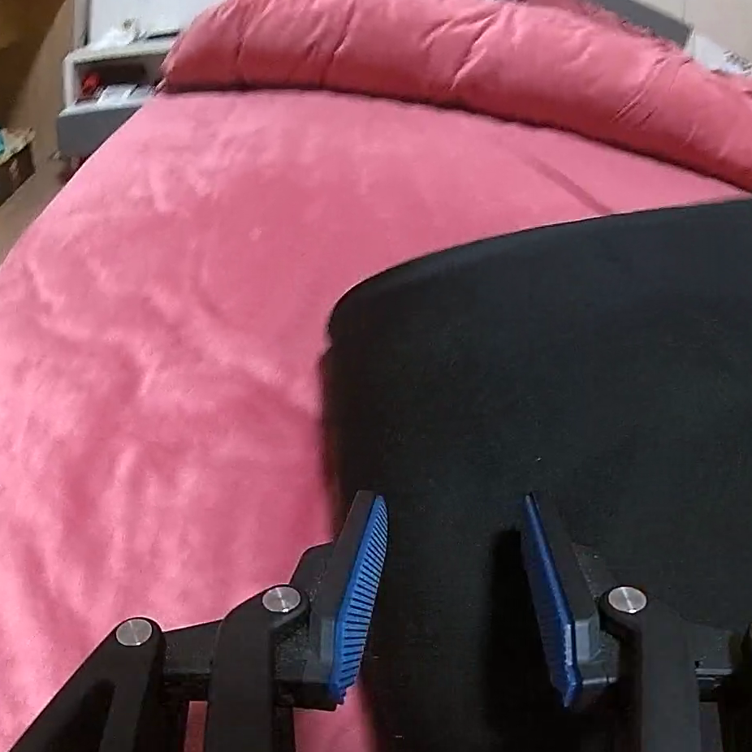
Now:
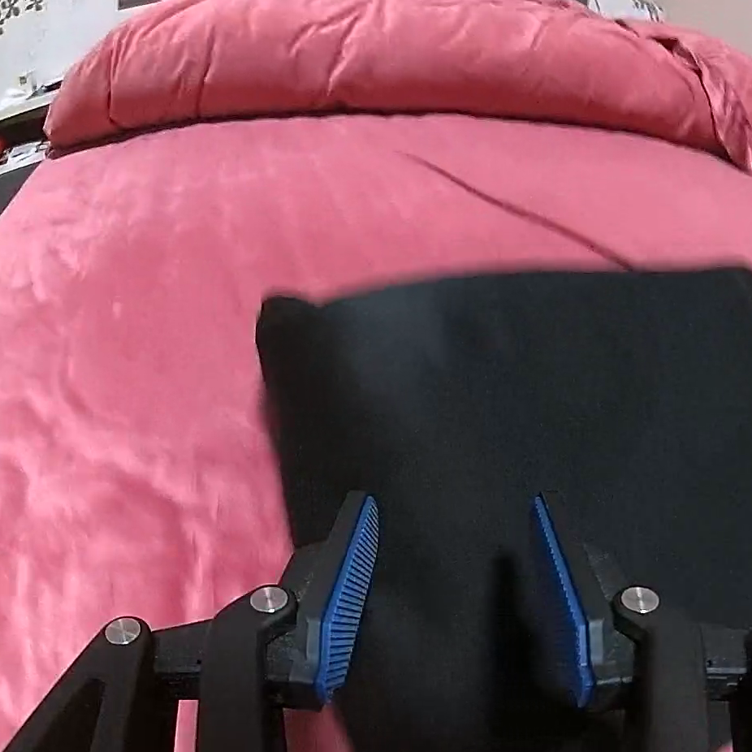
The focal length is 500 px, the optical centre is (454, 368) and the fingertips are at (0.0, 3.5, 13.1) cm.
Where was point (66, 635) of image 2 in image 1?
[173, 529]
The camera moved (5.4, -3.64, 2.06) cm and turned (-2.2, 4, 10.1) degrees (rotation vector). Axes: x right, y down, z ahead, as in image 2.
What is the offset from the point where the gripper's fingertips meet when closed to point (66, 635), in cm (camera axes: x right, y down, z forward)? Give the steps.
Same point in image 1: (173, 529)
Lens distortion: too large to triangulate
Depth by eye ≈ 13.9 cm
Right of the camera ≈ -16.3 cm
Down from the camera ≈ 11.2 cm
Offset = (right, down, depth) − fingertips = (-16.3, 11.2, 13.9) − (0.0, 3.5, 13.1) = (-16.3, 7.7, 0.8) cm
Is that point where the fingertips would close? no
